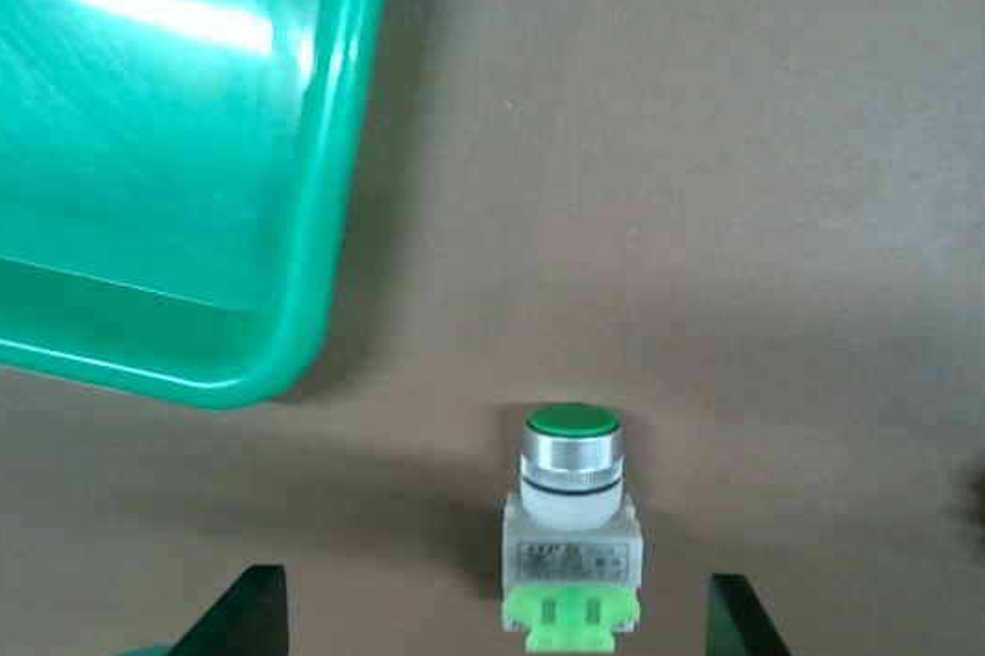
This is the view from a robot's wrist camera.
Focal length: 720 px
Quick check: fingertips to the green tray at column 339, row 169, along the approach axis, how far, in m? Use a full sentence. Only counting the approach direction, the green tray at column 339, row 169 is forward of the fingertip plane by 0.009 m.
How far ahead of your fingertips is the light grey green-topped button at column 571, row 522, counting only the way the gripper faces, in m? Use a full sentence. Depth-wise, along the approach, the light grey green-topped button at column 571, row 522 lies in front of the fingers by 0.020 m.
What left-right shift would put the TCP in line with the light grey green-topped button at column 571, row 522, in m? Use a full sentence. Lining my fingers up with the light grey green-topped button at column 571, row 522 takes a sideways move of 0.018 m to the right.
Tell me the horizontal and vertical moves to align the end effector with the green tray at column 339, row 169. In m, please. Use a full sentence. The sideways and vertical offset from the gripper's axis to the green tray at column 339, row 169 is 0.037 m to the left and 0.102 m up.
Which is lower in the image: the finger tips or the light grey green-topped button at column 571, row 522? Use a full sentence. In the image, the finger tips appear lower than the light grey green-topped button at column 571, row 522.
